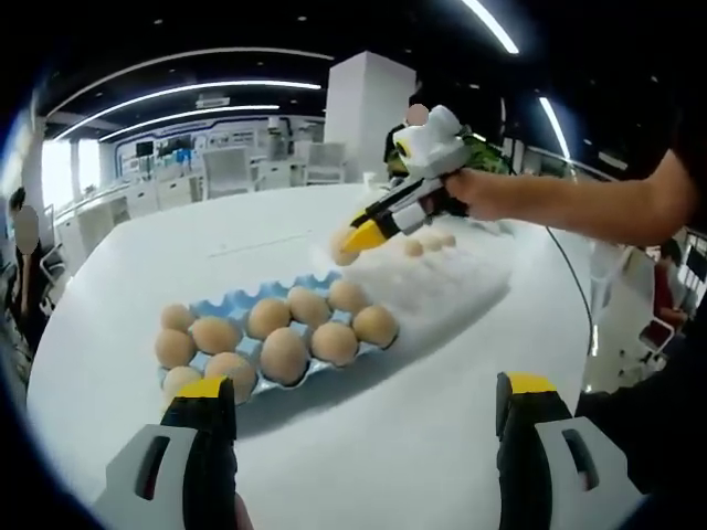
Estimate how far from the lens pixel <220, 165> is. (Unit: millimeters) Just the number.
1539
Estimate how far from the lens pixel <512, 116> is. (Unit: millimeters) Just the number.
1440
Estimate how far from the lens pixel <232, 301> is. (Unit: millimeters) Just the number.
236
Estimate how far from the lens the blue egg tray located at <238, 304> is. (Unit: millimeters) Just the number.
236
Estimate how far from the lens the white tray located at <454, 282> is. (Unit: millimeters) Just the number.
328
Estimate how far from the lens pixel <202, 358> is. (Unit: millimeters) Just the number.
156
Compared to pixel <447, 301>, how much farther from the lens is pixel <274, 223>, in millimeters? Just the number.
284
